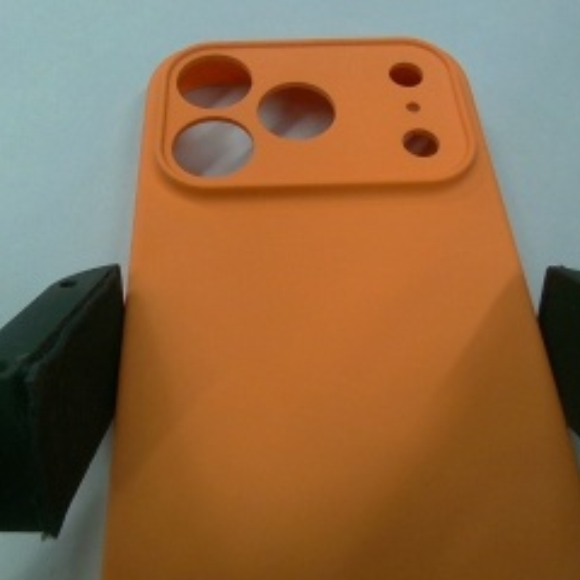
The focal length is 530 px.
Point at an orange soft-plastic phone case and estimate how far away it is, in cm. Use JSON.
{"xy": [344, 443], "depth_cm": 7.8}
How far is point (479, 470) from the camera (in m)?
0.08
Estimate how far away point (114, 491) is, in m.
0.08
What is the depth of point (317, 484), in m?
0.08
